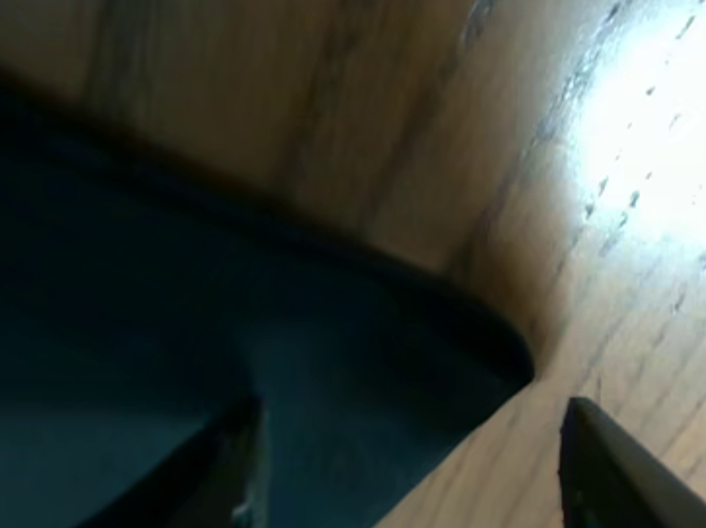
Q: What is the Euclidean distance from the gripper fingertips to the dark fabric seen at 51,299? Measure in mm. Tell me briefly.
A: The dark fabric seen at 51,299 is located 56 mm from the end effector's fingertips.
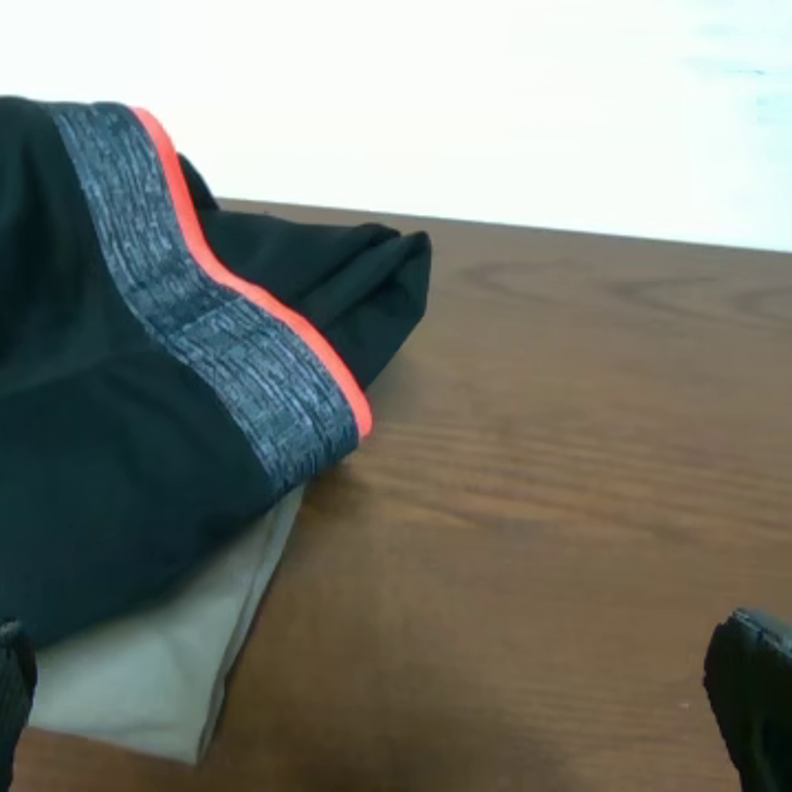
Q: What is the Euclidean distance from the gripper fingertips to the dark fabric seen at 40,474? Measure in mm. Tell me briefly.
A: The dark fabric seen at 40,474 is located 132 mm from the end effector's fingertips.
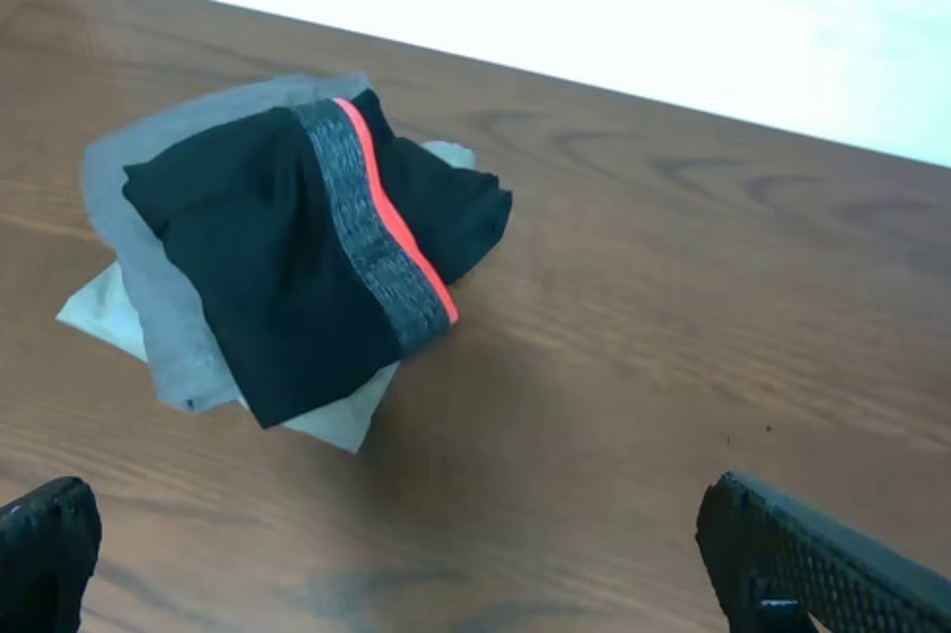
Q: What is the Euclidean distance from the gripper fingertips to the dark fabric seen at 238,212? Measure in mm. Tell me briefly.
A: The dark fabric seen at 238,212 is located 329 mm from the end effector's fingertips.
